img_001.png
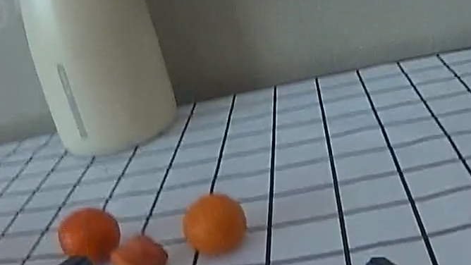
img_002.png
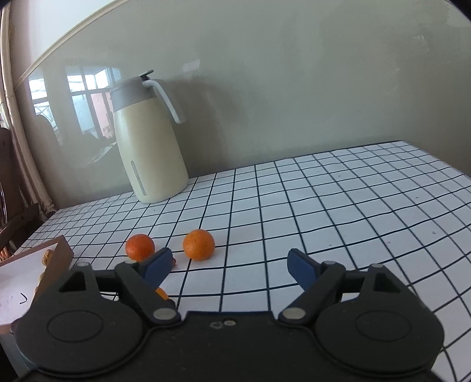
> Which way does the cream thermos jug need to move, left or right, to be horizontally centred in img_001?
right
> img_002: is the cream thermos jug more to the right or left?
left
